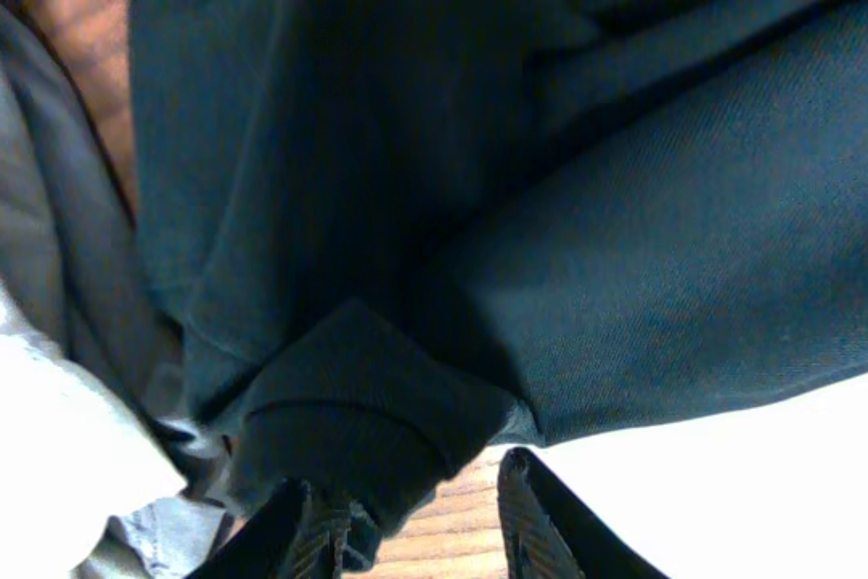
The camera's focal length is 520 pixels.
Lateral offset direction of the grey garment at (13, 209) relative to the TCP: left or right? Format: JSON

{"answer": "left"}

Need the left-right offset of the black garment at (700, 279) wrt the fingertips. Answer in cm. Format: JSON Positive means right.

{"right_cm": 6.7}

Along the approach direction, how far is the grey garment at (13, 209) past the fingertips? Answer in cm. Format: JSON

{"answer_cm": 6.9}

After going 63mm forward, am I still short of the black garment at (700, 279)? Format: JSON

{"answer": false}

